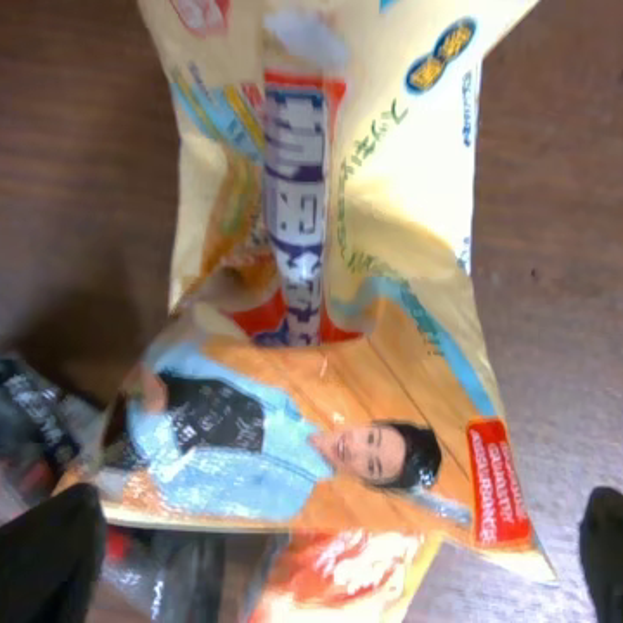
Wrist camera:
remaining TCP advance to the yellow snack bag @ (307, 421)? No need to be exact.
About 1 in
